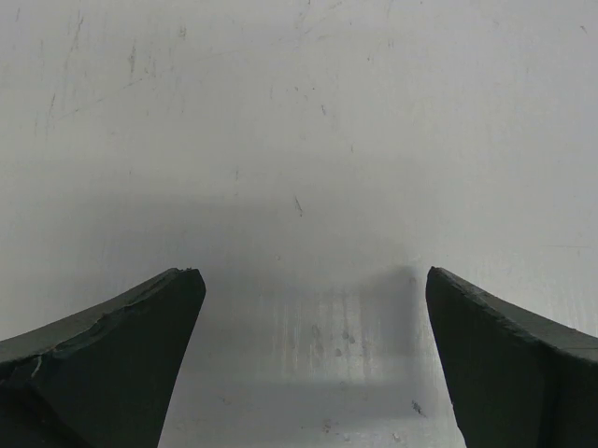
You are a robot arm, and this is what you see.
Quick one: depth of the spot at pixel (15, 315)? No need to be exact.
6 in
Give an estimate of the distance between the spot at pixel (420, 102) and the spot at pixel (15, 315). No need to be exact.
8 in
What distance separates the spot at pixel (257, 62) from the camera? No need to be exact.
8 in
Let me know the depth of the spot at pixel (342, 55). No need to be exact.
8 in
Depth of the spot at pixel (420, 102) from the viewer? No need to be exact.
8 in
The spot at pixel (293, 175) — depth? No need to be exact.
7 in
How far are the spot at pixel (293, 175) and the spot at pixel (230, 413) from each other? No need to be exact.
4 in
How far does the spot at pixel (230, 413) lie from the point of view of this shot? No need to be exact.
6 in
